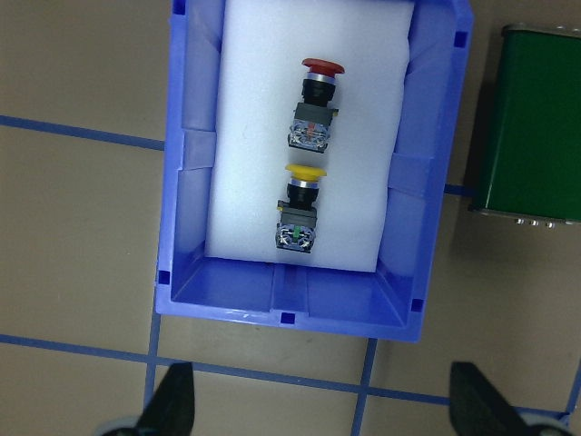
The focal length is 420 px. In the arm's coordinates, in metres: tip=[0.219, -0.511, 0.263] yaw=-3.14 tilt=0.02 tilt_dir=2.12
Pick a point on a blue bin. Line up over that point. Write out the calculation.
Blue bin: at (379, 303)
Where the gripper would land: (305, 249)
Gap right in the picture ≈ 0.063 m
Gap up in the picture ≈ -0.043 m
Picture right, in the arm's axes = (cos(yaw), sin(yaw)) = (cos(-3.14), sin(-3.14)) = (-1.000, -0.002)
Picture up, in the arm's axes = (-sin(yaw), cos(yaw)) = (0.002, -1.000)
Move = gap right * picture right + gap up * picture up = 0.063 * (-1.000, -0.002) + (-0.043) * (0.002, -1.000) = (-0.063, 0.043) m
Goal = tip + move = (0.219, -0.511) + (-0.063, 0.043) = (0.156, -0.468) m
Length of the move = sqrt((-0.063)^2 + 0.043^2) = 0.076 m
Already lined up (within 0.02 m)? 0.076 >= 0.02, so no
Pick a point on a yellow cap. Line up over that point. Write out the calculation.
Yellow cap: at (303, 173)
Where the gripper would land: (305, 249)
Gap right in the picture ≈ -0.001 m
Gap up in the picture ≈ 0.070 m
Picture right, in the arm's axes = (cos(yaw), sin(yaw)) = (cos(-3.14), sin(-3.14)) = (-1.000, -0.002)
Picture up, in the arm's axes = (-sin(yaw), cos(yaw)) = (0.002, -1.000)
Move = gap right * picture right + gap up * picture up = -0.001 * (-1.000, -0.002) + 0.070 * (0.002, -1.000) = (0.001, -0.070) m
Goal = tip + move = (0.219, -0.511) + (0.001, -0.070) = (0.220, -0.581) m
Length of the move = sqrt(0.001^2 + (-0.070)^2) = 0.070 m
Already lined up (within 0.02 m)? 0.070 >= 0.02, so no
